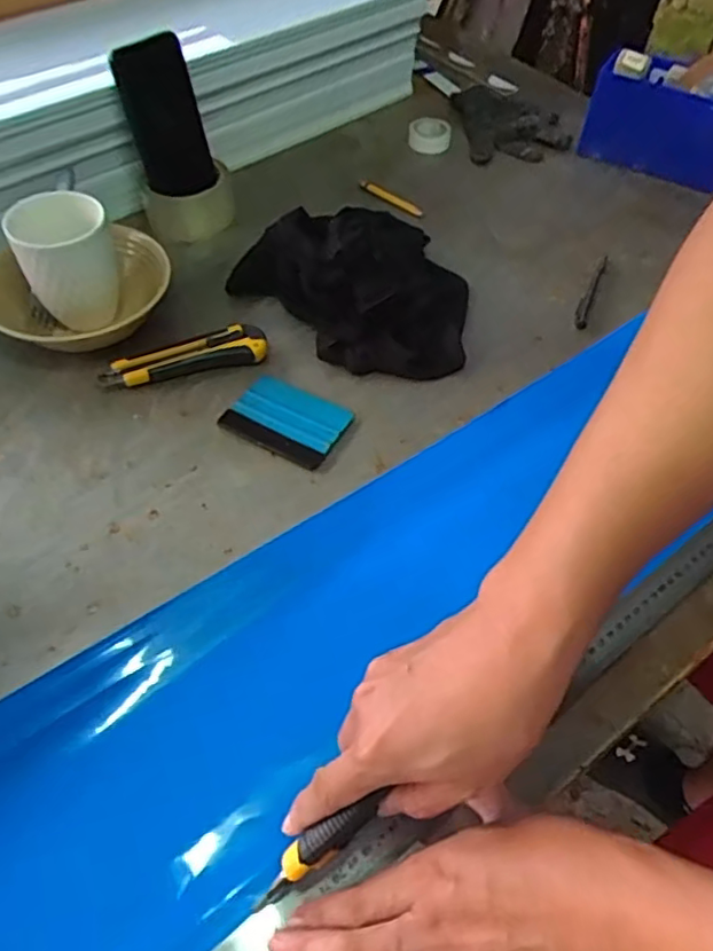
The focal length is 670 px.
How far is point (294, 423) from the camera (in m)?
0.57
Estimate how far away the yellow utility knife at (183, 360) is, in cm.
61.2
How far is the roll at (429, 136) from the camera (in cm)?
87.2
